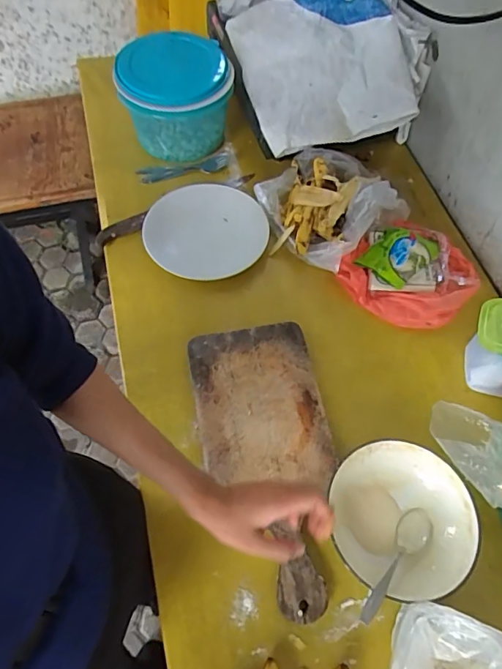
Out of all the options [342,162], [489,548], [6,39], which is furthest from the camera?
[6,39]

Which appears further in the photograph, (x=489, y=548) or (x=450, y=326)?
(x=450, y=326)

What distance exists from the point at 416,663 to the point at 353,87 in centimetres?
81.6

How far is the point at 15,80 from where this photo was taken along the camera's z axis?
1380 millimetres

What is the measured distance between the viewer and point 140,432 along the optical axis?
18.08 inches

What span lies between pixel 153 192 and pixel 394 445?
23.05 inches

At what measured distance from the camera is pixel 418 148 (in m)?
0.891

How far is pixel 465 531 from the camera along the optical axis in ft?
1.793

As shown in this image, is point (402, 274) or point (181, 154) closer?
point (402, 274)

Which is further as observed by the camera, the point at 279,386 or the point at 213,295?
the point at 213,295

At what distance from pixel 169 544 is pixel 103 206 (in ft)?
1.809

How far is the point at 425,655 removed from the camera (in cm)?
44.8

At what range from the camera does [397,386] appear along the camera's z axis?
670 mm

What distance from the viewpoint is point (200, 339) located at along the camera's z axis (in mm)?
683

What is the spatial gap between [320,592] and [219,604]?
115 mm

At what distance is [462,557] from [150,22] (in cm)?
140.1

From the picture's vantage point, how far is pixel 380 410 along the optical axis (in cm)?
65.6

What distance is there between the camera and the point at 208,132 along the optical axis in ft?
2.898

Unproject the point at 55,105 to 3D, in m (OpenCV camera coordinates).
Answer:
(-0.531, -0.625, 1.304)

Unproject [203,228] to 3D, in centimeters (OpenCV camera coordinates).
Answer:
(-7.5, -16.6, 75.3)

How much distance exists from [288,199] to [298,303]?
0.637ft

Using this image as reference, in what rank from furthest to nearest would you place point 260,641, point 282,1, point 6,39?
point 6,39
point 282,1
point 260,641

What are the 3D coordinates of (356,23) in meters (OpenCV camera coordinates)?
(0.178, -0.528, 0.811)
